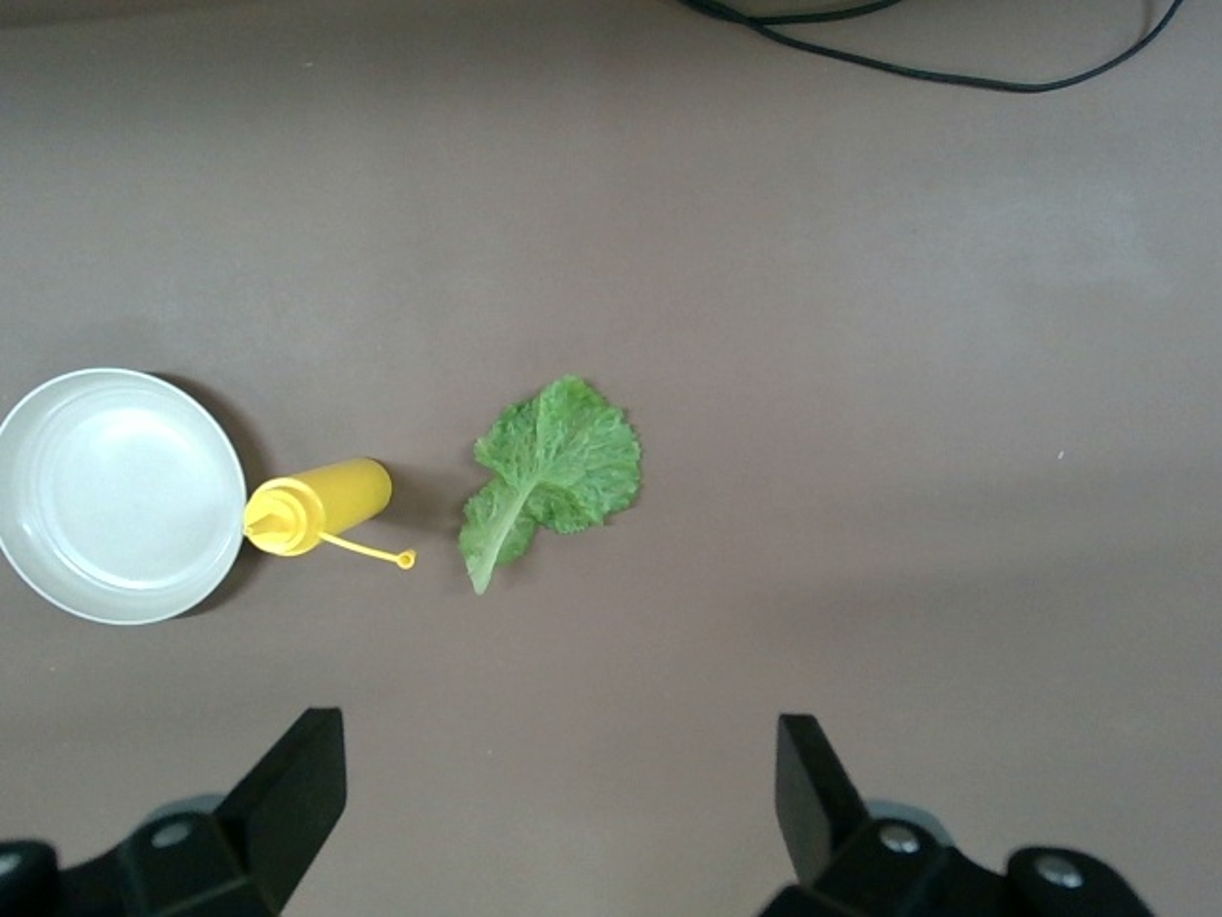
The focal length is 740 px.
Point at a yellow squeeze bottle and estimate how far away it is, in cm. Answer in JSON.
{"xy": [298, 511], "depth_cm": 43.3}
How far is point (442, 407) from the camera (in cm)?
57.3
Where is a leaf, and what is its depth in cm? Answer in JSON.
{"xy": [562, 449], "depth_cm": 55.8}
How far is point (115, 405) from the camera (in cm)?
56.4
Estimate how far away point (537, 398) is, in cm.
56.7
